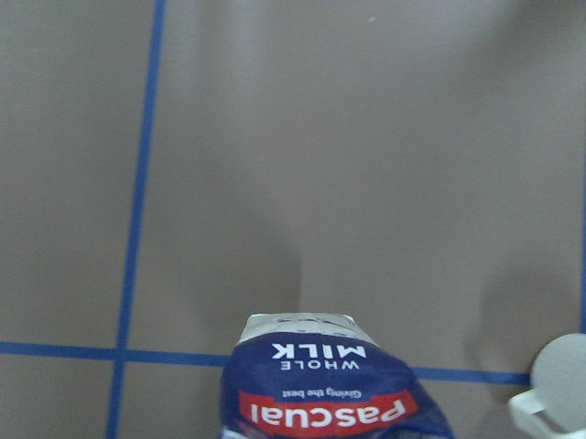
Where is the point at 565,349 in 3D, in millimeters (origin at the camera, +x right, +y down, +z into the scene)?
(231, 109, 361)

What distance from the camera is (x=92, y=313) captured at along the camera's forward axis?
0.37m

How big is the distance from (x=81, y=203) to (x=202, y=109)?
135 mm

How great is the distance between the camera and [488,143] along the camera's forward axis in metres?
0.38

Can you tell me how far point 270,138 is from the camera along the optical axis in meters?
0.38

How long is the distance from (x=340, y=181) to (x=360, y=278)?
87 millimetres

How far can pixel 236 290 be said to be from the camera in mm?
372

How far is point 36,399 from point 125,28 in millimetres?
335

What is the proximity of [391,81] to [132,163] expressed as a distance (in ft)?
0.79

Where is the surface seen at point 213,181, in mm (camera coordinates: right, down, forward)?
(-70, -36, 376)

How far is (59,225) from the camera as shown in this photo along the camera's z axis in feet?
1.22

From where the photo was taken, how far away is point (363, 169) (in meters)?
0.38

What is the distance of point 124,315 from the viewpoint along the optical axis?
37.0cm

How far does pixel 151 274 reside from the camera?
1.219ft

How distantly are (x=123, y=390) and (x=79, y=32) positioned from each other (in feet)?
1.05

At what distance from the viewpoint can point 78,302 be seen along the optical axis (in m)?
0.37

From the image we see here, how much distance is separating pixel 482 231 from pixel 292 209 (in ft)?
0.55

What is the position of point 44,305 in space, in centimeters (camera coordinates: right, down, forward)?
(-21.6, 7.2, 36.9)
